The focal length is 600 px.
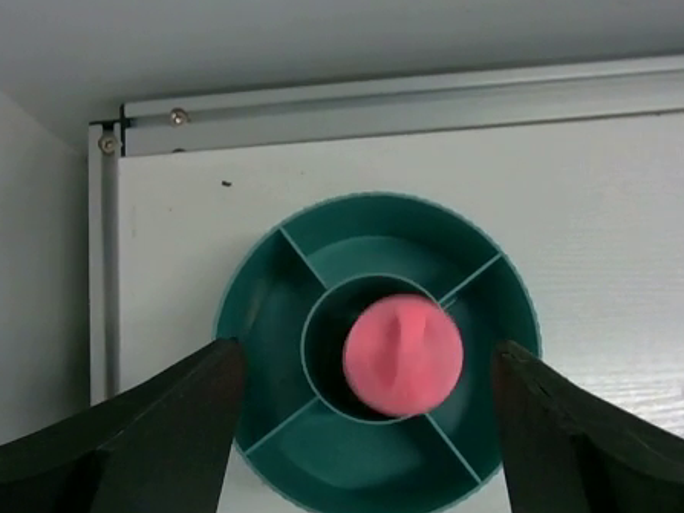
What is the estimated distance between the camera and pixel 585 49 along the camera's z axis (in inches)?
16.89

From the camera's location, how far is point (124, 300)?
38.0 centimetres

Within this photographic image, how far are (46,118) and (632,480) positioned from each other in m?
0.507

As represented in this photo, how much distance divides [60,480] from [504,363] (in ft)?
0.301

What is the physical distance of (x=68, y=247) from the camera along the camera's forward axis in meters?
0.503

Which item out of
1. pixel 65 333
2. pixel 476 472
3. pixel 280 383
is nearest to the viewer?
pixel 476 472

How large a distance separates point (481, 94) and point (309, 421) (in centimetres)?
25.7

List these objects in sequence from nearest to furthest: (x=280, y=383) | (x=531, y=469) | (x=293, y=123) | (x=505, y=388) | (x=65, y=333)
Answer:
(x=531, y=469) < (x=505, y=388) < (x=280, y=383) < (x=293, y=123) < (x=65, y=333)

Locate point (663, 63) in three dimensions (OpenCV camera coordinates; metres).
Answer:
(0.229, -0.137, 0.412)

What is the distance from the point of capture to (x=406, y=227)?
0.307 metres

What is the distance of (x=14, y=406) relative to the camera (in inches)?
16.18

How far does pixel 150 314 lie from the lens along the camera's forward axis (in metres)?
0.376

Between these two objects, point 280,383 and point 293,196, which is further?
point 293,196

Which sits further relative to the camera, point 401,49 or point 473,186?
point 401,49

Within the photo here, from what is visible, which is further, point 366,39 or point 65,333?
point 65,333

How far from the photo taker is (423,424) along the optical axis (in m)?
0.288

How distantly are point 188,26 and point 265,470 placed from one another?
0.272 meters

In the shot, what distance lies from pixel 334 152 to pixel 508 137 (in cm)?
11.5

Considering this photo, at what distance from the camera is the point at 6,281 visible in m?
0.422

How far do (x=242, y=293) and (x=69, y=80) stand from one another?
0.798 ft

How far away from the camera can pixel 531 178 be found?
38.2 cm

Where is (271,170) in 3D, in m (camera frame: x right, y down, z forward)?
(-0.044, -0.055, 0.393)

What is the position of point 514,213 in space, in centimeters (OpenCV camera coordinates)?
(11.1, -2.7, 37.7)
